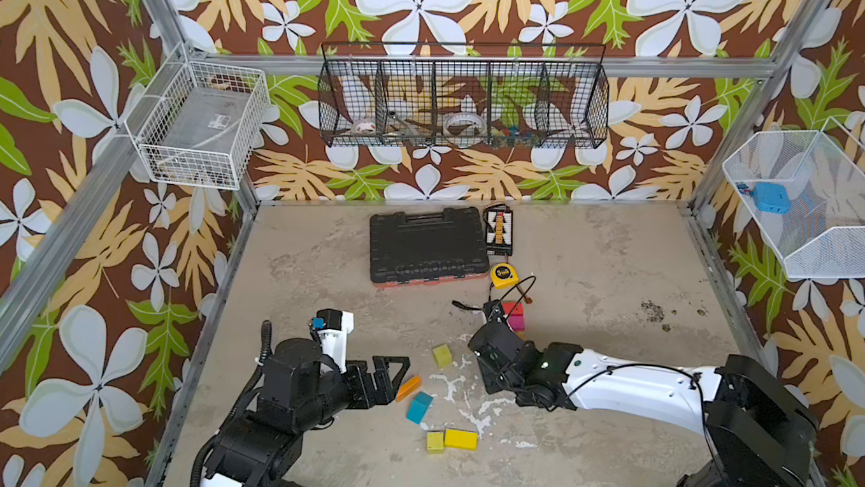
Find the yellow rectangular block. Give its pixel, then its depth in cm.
(465, 440), 84.4 cm
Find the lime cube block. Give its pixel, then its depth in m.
(443, 354), 0.936 m
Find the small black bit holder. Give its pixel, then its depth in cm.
(498, 218), 116.8 cm
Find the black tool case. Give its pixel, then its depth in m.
(448, 247), 1.092 m
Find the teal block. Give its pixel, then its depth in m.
(420, 405), 0.871 m
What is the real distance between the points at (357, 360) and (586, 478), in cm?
45.3
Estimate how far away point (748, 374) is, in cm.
47.4
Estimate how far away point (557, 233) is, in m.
1.164
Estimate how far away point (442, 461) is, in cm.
83.0
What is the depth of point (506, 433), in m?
0.860
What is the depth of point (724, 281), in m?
1.131
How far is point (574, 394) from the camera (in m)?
0.587
